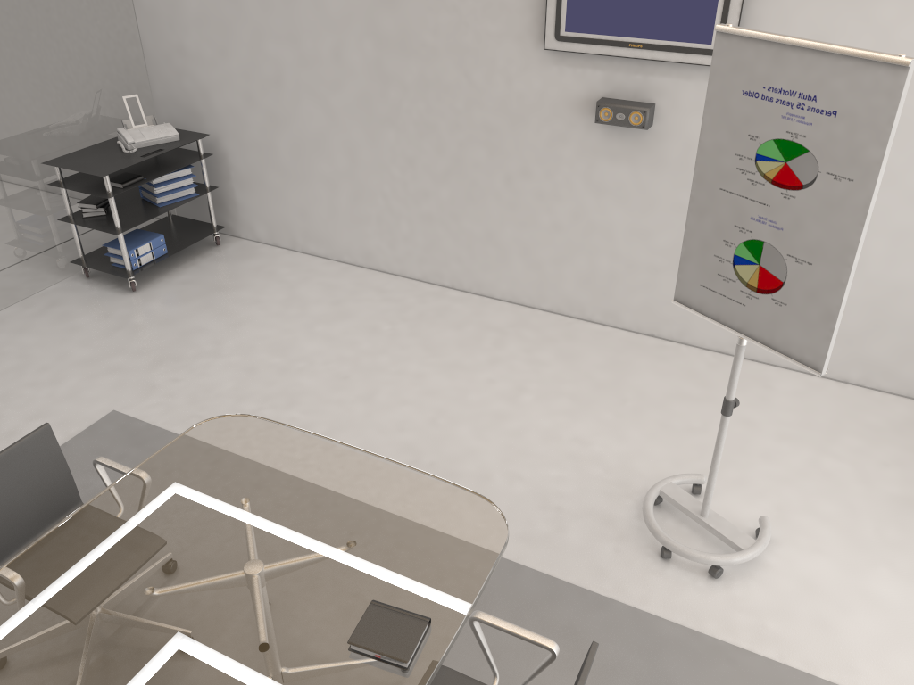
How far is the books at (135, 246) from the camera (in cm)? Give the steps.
Edges: (104, 245), (164, 239)
True size ~ 42.8 cm
Size in pixels = sqrt((164 - 104)**2 + (245 - 239)**2) = 60 px
Focal length ~ 790 px
Distance = focal length * true size / size in pixels = 790 * 42.8 / 60 = 563.5 cm
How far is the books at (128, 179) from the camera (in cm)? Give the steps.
Edges: (110, 183), (142, 175)
True size ~ 22.4 cm
Size in pixels = sqrt((142 - 110)**2 + (183 - 175)**2) = 33 px
Distance = focal length * true size / size in pixels = 790 * 22.4 / 33 = 536.2 cm
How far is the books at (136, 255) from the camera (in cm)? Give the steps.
Edges: (105, 255), (167, 250)
True size ~ 44.1 cm
Size in pixels = sqrt((167 - 105)**2 + (255 - 250)**2) = 62 px
Distance = focal length * true size / size in pixels = 790 * 44.1 / 62 = 561.9 cm
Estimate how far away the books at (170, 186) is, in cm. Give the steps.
Edges: (141, 192), (193, 181)
True size ~ 38.3 cm
Size in pixels = sqrt((193 - 141)**2 + (192 - 181)**2) = 53 px
Distance = focal length * true size / size in pixels = 790 * 38.3 / 53 = 570.9 cm
